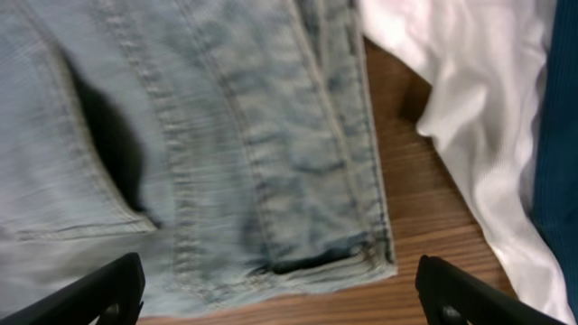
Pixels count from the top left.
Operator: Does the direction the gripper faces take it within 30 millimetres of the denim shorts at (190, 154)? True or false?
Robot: False.
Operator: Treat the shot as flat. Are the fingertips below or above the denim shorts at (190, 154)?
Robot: Below.
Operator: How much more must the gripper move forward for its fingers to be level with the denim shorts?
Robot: 58 millimetres.
